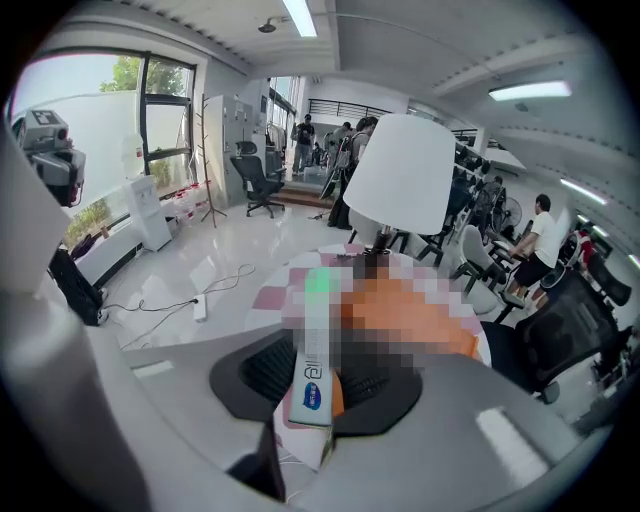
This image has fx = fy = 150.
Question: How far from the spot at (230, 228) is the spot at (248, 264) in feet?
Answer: 2.8 feet.

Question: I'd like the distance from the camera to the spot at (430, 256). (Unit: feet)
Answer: 2.9 feet.

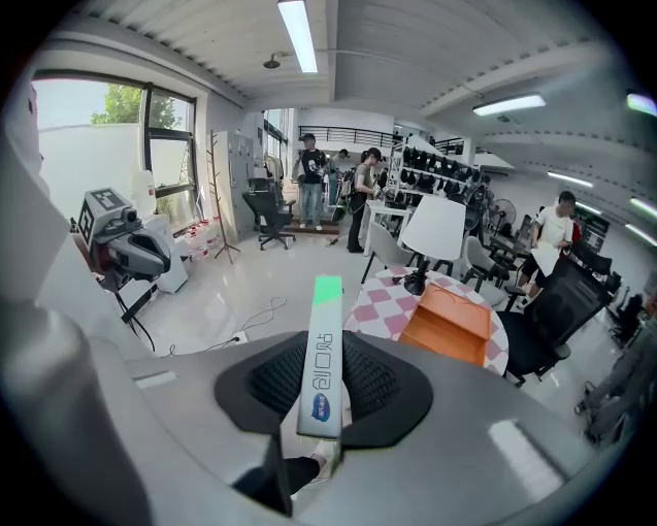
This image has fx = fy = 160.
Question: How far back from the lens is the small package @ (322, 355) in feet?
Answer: 0.3 feet.

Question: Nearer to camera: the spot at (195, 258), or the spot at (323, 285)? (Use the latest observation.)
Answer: The spot at (323, 285).

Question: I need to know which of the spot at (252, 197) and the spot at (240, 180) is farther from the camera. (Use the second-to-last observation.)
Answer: The spot at (240, 180).

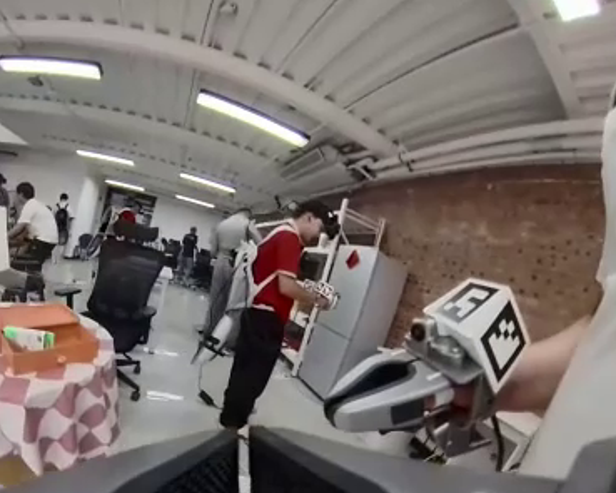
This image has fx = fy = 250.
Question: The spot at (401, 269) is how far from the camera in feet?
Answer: 8.5 feet.

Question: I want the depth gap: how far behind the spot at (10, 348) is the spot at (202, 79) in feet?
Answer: 7.1 feet.

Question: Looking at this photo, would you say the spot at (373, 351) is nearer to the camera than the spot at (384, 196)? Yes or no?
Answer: Yes.

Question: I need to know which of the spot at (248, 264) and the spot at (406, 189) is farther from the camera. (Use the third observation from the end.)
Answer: The spot at (248, 264).

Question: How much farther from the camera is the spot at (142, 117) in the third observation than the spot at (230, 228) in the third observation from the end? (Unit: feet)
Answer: 4.2 feet.

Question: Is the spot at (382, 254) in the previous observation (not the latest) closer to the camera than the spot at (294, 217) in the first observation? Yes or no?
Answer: Yes.

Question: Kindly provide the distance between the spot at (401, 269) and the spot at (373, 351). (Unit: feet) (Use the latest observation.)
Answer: 2.8 feet.

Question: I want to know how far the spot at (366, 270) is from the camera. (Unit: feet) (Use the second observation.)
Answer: 5.5 feet.

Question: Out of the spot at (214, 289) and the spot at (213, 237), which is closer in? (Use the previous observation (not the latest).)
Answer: The spot at (214, 289).

